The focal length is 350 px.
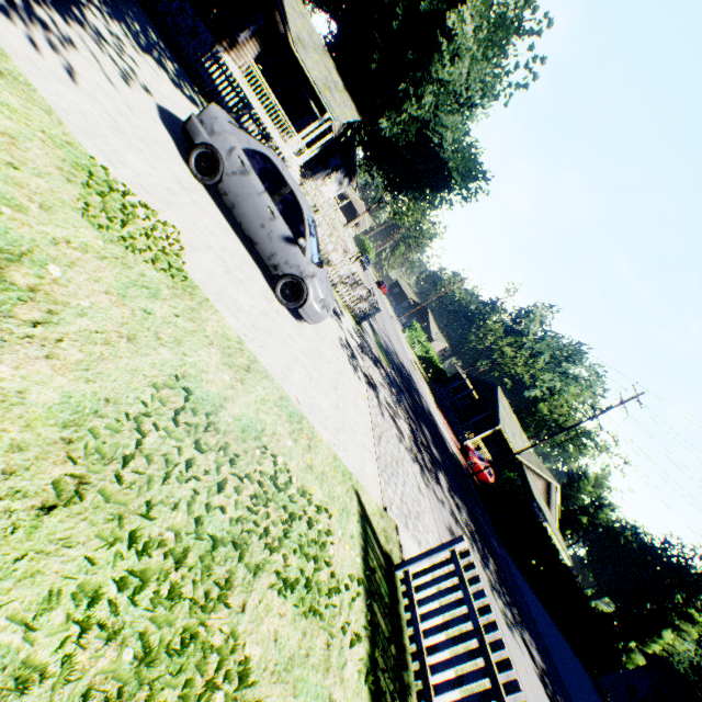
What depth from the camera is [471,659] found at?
4.20 meters

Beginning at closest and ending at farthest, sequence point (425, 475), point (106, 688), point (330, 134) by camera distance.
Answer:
1. point (106, 688)
2. point (425, 475)
3. point (330, 134)

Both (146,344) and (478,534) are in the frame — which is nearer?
(146,344)

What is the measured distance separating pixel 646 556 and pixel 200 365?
87.8m

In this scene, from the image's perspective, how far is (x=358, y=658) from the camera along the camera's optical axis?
3.74 metres

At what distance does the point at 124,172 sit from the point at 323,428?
482 cm

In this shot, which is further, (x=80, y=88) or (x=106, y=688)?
(x=80, y=88)

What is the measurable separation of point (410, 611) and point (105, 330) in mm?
5249

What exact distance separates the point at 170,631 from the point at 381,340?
1960 centimetres

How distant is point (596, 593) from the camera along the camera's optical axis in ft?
244

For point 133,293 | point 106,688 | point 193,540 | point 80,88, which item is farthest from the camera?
point 80,88

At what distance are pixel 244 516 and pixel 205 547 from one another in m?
0.58

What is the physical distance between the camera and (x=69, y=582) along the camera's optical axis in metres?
1.91

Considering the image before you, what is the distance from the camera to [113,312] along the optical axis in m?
3.25

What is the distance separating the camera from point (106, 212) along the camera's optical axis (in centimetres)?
391

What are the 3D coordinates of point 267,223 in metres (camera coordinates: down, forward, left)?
(-2.66, 7.31, 1.75)

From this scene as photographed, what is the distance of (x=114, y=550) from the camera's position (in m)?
2.20

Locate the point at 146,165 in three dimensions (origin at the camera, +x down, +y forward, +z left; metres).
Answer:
(-2.92, 5.50, 3.21)

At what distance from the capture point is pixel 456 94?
26.2m

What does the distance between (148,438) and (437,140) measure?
3074 cm

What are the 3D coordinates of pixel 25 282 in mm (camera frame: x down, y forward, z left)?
(-512, 2619, 2427)

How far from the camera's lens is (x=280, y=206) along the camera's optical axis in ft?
24.1

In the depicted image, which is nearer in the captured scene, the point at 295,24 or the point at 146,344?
the point at 146,344
